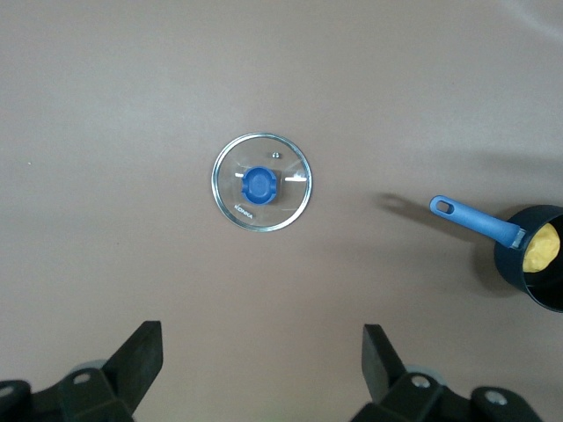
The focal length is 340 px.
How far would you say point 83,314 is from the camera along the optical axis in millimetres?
642

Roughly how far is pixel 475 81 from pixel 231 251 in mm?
509

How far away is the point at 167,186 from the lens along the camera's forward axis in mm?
601

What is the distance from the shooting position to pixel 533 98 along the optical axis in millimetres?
569

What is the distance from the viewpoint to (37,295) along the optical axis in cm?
63.7

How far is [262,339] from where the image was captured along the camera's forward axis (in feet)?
2.115

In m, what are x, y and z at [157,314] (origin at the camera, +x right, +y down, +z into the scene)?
(-0.238, 0.188, 0.640)

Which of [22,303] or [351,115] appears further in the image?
[22,303]

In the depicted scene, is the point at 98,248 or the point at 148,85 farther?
the point at 98,248

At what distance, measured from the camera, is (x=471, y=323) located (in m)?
0.633

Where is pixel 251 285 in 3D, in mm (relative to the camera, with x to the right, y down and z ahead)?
(-61, 130, 628)

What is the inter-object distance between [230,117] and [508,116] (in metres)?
0.473

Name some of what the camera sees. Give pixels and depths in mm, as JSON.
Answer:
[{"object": "potato", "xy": [540, 248], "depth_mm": 557}, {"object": "lid", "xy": [261, 182], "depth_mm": 541}, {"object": "pot", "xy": [514, 272], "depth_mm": 556}]

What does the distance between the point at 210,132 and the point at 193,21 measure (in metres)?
0.180

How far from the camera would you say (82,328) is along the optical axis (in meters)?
0.646

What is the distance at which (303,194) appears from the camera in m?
0.598

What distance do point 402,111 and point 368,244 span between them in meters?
0.238
